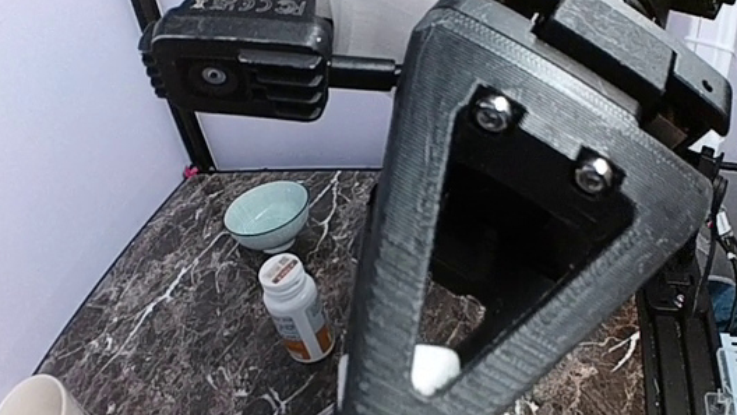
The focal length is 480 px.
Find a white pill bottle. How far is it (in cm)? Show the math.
Location: (292, 299)
Edge pixels: (272, 319), (320, 298)
Size in the image = √((320 − 272)² + (319 − 298)²) = 52 px
Actual size ≈ 4.8 cm
Depth = focal length × actual size ÷ size in the image = 480 × 4.8 ÷ 52 = 44.3 cm
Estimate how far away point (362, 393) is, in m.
0.07
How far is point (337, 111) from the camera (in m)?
0.73
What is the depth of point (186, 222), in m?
0.68
